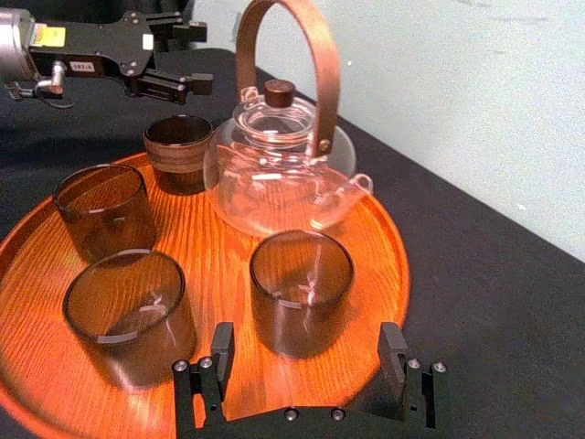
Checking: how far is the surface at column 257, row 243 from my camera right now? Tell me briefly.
Roughly 32.1cm from the viewpoint.
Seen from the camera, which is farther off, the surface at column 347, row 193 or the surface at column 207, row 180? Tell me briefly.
I think the surface at column 207, row 180.
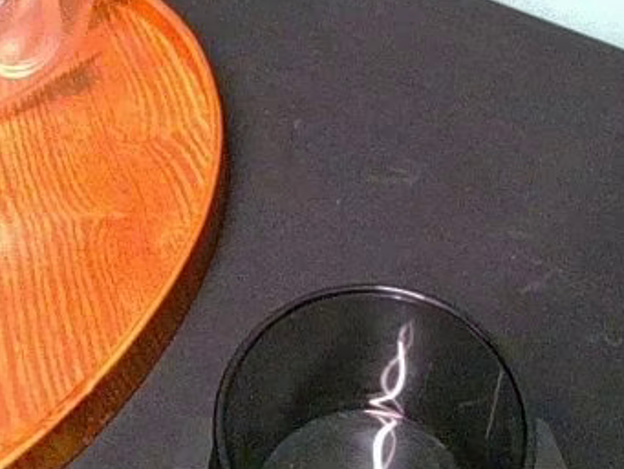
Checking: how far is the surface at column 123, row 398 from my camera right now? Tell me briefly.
Roughly 21.0cm from the viewpoint.
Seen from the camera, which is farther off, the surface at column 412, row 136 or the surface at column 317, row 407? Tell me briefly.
I think the surface at column 412, row 136.
